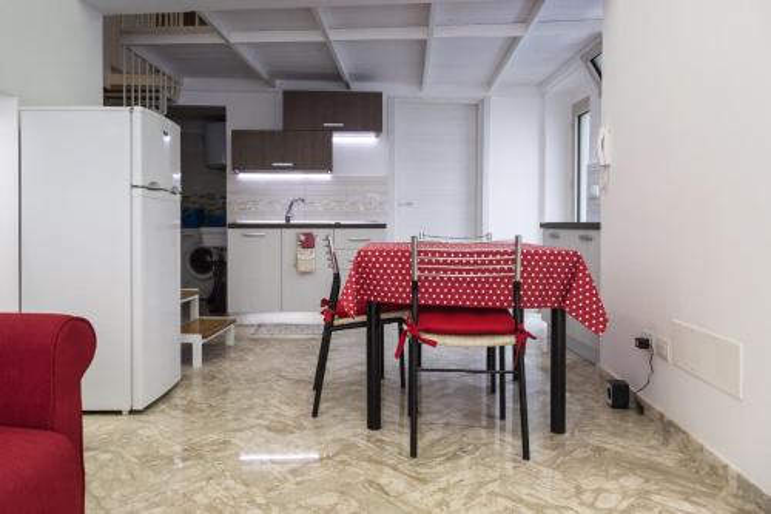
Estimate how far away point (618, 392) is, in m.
2.857
